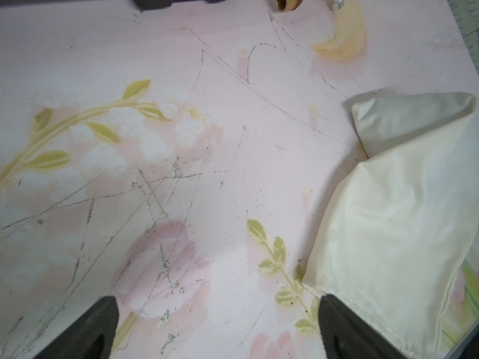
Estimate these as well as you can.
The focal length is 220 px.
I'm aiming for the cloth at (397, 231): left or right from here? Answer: Right
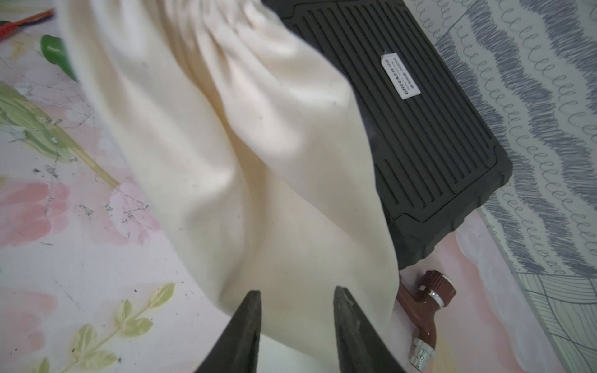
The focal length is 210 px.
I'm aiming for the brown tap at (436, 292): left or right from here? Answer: Right
